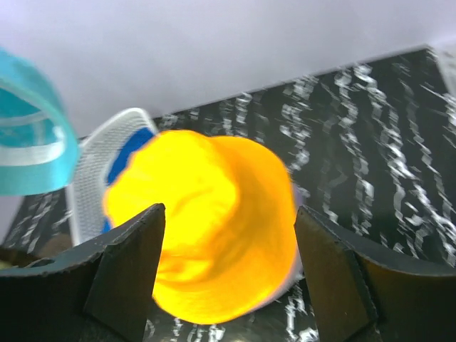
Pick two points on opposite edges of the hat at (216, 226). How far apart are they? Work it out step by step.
Real size ≈ 21.4 cm
Endpoints: (163, 133), (260, 303)
Size in the image = √((260 - 163)² + (303 - 133)²) = 196 px
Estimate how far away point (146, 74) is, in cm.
63.2
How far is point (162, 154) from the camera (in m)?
0.277
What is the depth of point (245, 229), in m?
0.273
